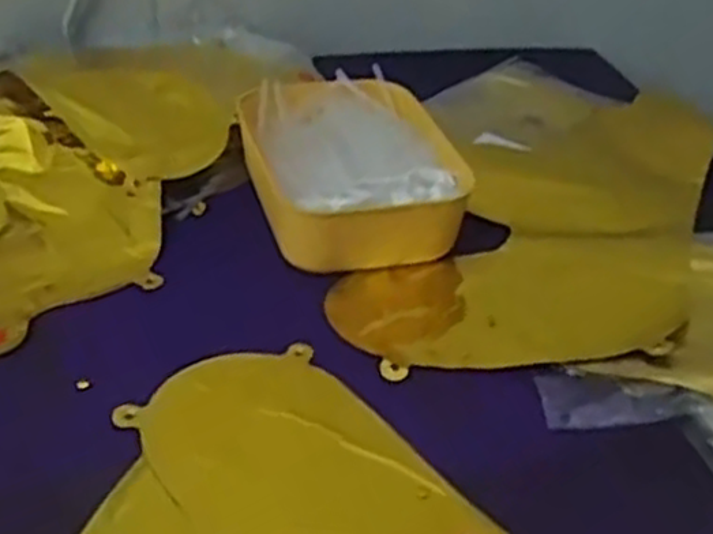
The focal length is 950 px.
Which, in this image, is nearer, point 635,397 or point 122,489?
point 122,489

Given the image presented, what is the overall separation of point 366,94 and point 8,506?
41.1 centimetres

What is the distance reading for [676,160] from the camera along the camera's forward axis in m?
0.739

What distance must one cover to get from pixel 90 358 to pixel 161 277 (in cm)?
8.8

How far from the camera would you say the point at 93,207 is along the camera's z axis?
664 mm

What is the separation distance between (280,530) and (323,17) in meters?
0.775

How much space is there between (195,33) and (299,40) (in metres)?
0.285

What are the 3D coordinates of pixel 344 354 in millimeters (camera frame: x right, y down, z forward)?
(-7, 53, 566)

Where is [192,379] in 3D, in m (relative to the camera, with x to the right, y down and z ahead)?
(-0.093, 0.064, 0.535)

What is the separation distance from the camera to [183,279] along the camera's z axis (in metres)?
0.619

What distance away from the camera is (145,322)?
0.583 metres

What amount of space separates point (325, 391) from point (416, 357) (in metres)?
0.061

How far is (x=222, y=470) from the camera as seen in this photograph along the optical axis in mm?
487

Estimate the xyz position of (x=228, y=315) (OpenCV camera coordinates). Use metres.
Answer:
(-0.080, 0.030, 0.589)

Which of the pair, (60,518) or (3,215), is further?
(3,215)

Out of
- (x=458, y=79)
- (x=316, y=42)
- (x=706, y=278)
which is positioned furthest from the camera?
(x=316, y=42)

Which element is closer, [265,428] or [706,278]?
[265,428]

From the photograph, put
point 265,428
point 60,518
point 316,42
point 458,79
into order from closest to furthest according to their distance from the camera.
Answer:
1. point 60,518
2. point 265,428
3. point 458,79
4. point 316,42

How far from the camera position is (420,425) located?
1.736ft

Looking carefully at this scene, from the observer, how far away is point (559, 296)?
2.153 feet

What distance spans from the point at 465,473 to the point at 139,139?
35.4cm

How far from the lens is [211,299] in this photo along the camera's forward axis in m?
0.604

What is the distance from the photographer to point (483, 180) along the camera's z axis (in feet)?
2.644
